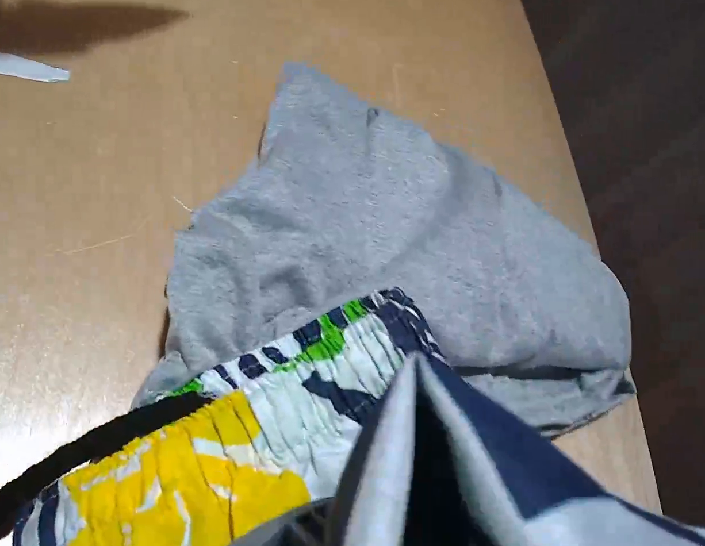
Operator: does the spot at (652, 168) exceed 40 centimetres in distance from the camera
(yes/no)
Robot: Yes.
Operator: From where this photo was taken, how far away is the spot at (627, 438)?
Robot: 31.3 centimetres.
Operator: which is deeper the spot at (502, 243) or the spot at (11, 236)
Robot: The spot at (502, 243).
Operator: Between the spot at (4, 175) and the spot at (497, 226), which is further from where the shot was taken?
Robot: The spot at (497, 226).
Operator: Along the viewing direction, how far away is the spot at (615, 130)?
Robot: 103.8 centimetres.
